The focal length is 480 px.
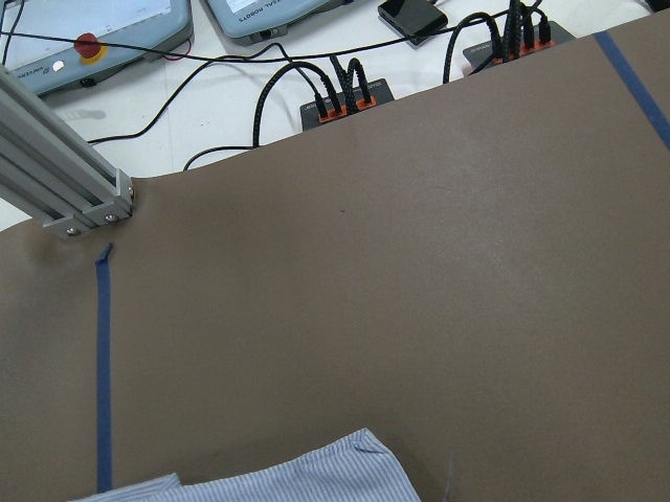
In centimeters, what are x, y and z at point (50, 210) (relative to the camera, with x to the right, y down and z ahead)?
(-20.6, -2.8, 34.9)

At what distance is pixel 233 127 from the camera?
538 millimetres

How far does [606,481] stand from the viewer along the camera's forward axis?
0.786ft

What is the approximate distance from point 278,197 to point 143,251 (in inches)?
4.28

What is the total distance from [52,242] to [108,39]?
0.344 metres

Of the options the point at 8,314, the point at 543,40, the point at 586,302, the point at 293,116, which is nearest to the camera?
the point at 586,302

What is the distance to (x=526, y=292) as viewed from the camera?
11.32 inches

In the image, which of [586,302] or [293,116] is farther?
[293,116]

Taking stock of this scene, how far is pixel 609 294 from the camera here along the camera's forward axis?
0.908ft

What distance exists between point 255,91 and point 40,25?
1.132 ft

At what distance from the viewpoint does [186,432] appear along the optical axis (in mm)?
297

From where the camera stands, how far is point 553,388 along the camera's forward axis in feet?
0.861

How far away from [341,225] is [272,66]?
313 millimetres

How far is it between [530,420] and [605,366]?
51mm

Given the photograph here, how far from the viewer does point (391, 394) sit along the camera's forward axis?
0.280 metres

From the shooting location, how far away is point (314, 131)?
37.3cm

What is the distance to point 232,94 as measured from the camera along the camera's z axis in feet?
1.835

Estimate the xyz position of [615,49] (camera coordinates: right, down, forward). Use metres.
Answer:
(0.199, -0.143, 0.345)

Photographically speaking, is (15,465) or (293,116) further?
(293,116)

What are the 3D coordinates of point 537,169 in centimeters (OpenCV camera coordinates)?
(13.3, -5.3, 31.9)

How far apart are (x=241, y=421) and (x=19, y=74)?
576 mm

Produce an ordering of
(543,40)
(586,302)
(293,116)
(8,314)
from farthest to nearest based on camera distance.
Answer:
(293,116), (543,40), (8,314), (586,302)

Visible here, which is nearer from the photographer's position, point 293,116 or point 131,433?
point 131,433
